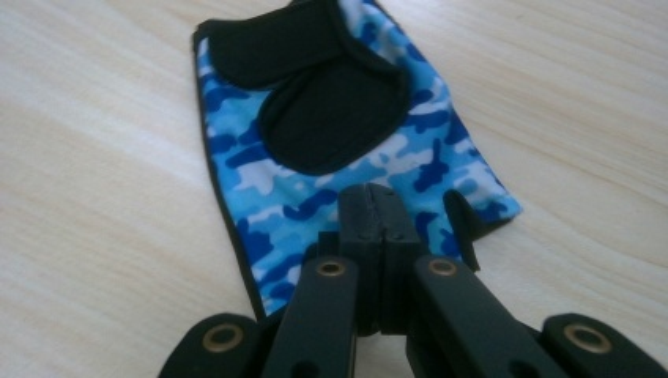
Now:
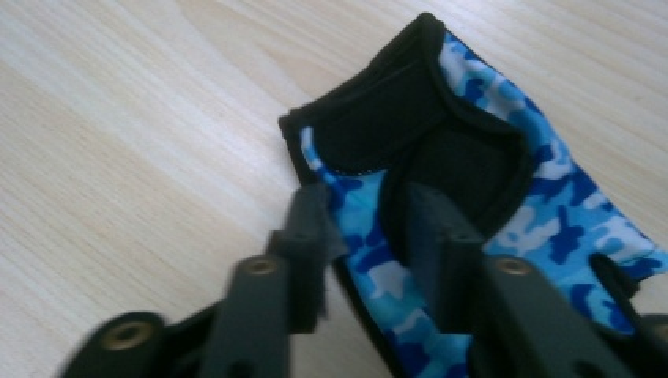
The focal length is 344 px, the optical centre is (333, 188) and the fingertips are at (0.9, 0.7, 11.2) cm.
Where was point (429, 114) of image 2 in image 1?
[324, 48]
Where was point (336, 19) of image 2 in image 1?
out of view
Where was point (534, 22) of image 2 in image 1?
out of view
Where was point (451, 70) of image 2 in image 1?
[349, 12]
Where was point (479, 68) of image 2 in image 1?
[373, 12]
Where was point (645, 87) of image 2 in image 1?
[526, 5]
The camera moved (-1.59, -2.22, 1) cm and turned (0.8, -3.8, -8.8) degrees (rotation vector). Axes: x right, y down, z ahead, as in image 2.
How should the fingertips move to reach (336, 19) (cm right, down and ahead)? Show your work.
In image 1: out of view, so can't triangulate
Depth by eye ≈ 14.7 cm
Right of the camera = (x − centre x) × depth ÷ focal length = (336 − 333) × 14.7 ÷ 344 = 0.1 cm
Down from the camera = (y − centre y) × depth ÷ focal length = (19 − 188) × 14.7 ÷ 344 = -7.2 cm
From the fingertips = (right, down, depth) − fingertips = (0.1, -7.2, 14.7) − (0.9, 0.7, 11.2) = (-0.8, -7.9, 3.5) cm
If I closed now, would that point be between the fingertips? no
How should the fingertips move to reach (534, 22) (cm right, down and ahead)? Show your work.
In image 1: out of view, so can't triangulate
Depth by eye ≈ 15.2 cm
Right of the camera = (x − centre x) × depth ÷ focal length = (534 − 333) × 15.2 ÷ 344 = 8.9 cm
Down from the camera = (y − centre y) × depth ÷ focal length = (22 − 188) × 15.2 ÷ 344 = -7.3 cm
From the fingertips = (right, down, depth) − fingertips = (8.9, -7.3, 15.2) − (0.9, 0.7, 11.2) = (8.0, -8.0, 4.0) cm
If I closed now, would that point be between the fingertips? no
